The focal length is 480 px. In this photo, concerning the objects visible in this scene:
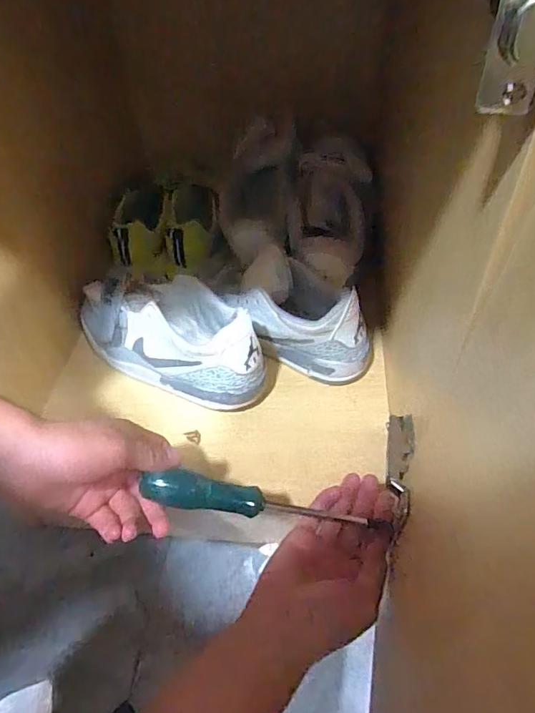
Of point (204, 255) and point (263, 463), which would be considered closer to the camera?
point (263, 463)

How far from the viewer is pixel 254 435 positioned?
1.709 ft

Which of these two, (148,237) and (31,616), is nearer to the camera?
(31,616)

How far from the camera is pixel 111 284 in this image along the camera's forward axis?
1.789 ft

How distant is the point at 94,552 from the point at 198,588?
0.397ft

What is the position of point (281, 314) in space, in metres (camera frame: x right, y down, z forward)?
(0.015, -0.046, 0.503)

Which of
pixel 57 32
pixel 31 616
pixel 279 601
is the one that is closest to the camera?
pixel 279 601

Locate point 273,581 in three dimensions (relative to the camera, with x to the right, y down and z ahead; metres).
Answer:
(0.005, 0.164, 0.378)

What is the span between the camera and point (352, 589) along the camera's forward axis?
369mm

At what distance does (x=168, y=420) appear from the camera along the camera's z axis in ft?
1.77

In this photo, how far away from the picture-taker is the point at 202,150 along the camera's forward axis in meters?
0.66

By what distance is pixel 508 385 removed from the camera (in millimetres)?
539

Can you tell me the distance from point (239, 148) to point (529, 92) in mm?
539

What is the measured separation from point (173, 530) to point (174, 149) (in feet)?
1.62

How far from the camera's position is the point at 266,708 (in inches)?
12.91

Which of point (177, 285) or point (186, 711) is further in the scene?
point (177, 285)

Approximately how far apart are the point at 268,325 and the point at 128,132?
0.35 metres

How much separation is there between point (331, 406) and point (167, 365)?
18.5 centimetres

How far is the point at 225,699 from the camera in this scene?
332 mm

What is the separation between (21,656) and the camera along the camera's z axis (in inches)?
19.39

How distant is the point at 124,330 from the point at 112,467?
0.22m

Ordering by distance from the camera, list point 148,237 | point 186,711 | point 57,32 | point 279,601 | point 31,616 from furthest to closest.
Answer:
point 148,237, point 31,616, point 57,32, point 279,601, point 186,711

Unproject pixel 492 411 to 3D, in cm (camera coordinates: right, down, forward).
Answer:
(25.8, 6.1, 55.9)
